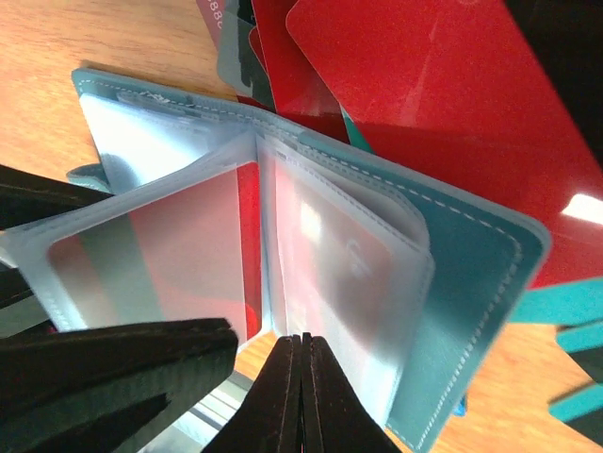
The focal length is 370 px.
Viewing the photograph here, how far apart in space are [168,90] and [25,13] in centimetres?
7.2

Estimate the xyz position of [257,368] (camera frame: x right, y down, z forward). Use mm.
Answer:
(-23, 81, 206)

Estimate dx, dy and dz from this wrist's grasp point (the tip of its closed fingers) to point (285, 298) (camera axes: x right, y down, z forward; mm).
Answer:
(-5, -8, 33)

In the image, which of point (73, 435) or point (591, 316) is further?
point (591, 316)

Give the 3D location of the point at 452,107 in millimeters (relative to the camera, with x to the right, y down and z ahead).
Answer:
(31, -24, 75)

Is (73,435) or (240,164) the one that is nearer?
(73,435)

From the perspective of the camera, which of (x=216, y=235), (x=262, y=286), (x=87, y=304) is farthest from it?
(x=262, y=286)

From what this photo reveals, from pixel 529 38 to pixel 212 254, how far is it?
8.9 cm

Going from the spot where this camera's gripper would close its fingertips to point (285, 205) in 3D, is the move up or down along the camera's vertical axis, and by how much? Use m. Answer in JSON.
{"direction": "up", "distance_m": 0.039}

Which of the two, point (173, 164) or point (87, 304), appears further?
point (173, 164)

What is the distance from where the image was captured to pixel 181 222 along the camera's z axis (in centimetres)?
9.5

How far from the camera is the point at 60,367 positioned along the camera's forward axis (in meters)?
0.050

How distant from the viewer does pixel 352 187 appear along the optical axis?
82 millimetres

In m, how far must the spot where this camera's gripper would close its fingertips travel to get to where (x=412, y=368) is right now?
0.035

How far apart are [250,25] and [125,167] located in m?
0.075

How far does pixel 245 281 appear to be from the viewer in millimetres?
127

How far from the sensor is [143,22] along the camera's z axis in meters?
0.110

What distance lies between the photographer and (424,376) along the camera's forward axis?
10.4cm

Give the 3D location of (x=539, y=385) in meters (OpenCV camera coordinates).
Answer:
(0.074, 0.050, 0.112)

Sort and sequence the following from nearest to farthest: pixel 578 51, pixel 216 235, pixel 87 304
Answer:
pixel 578 51 → pixel 87 304 → pixel 216 235

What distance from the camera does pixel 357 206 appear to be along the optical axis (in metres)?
0.080

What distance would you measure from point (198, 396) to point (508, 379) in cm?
9.9

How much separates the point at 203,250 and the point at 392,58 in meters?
0.069

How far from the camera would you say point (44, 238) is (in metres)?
0.073

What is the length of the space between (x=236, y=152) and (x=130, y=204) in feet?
0.105

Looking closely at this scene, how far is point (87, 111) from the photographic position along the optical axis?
0.437 feet

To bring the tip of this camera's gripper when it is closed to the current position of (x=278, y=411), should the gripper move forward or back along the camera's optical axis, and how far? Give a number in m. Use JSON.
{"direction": "back", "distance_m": 0.035}
